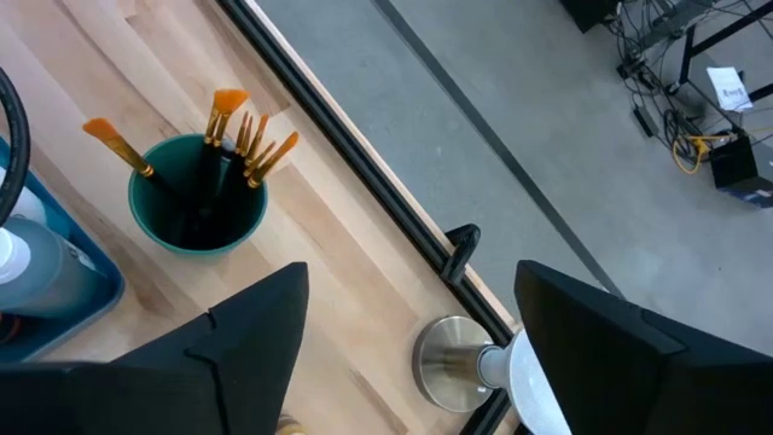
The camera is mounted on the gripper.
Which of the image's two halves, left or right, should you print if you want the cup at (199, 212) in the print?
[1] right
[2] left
[2]
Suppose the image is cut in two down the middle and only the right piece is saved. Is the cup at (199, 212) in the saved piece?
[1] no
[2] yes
[1]
